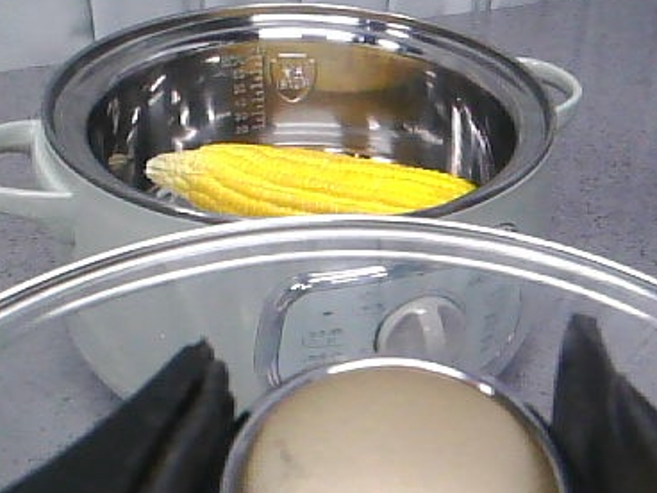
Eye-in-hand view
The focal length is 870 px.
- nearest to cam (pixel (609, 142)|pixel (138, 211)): Pixel (138, 211).
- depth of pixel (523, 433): 10 centimeters.
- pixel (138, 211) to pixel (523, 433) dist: 26 centimeters.
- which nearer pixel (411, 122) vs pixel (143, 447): Pixel (143, 447).
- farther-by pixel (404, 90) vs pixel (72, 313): 32 centimeters.
